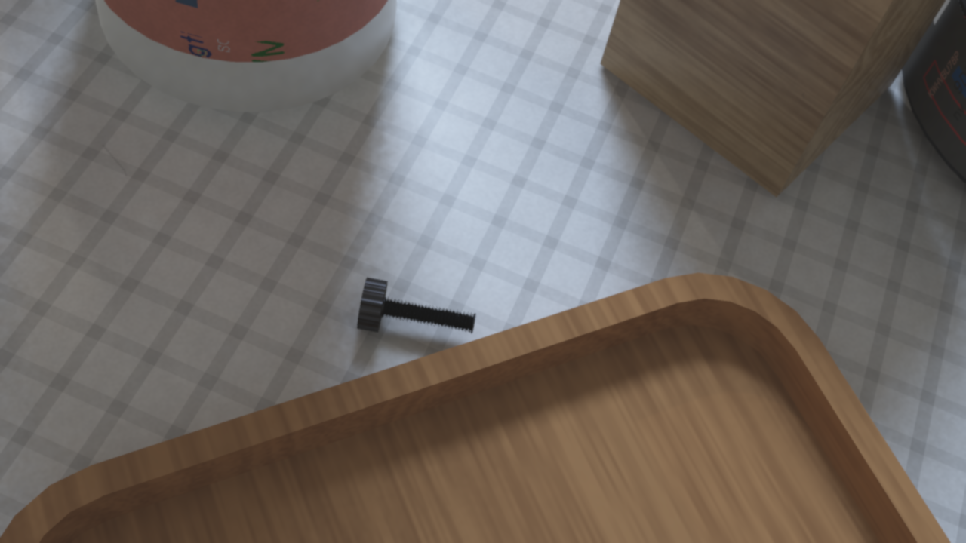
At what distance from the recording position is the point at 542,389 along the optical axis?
205mm

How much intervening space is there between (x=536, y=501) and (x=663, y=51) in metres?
0.10

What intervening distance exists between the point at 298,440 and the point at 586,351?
0.06m

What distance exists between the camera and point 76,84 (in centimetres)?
23.2

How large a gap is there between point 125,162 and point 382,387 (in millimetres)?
75

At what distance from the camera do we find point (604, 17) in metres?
0.26

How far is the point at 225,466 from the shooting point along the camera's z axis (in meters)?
0.18

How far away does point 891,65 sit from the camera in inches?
9.51

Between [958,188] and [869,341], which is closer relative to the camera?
[869,341]

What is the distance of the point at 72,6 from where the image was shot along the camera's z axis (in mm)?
243

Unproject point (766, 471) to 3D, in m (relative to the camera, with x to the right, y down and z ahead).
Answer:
(0.050, 0.035, 0.203)

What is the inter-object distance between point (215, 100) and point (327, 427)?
79 mm

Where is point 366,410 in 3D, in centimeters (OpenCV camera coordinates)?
(-1.9, 2.3, 18.9)

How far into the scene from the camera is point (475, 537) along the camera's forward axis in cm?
18.9

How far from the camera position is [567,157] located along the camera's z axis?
9.40 inches

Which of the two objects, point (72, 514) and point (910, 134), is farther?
point (910, 134)

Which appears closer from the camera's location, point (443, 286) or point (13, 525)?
point (13, 525)
